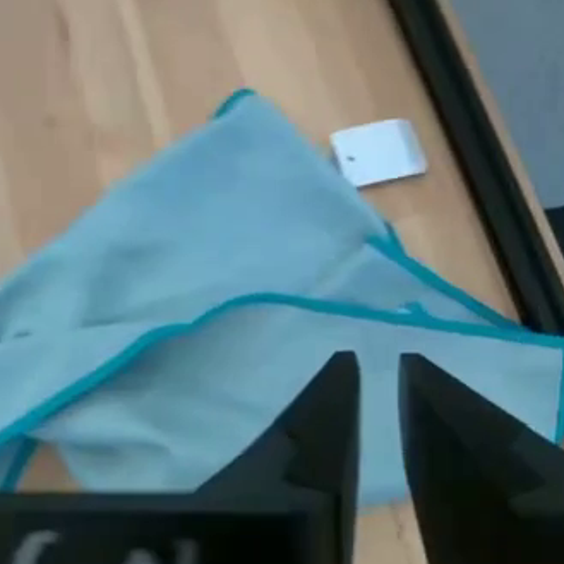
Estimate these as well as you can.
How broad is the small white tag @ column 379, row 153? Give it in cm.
5.0 cm
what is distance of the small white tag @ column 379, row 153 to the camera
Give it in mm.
320 mm
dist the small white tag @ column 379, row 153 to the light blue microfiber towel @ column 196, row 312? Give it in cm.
13.7 cm
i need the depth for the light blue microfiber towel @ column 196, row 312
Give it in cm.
29.3 cm
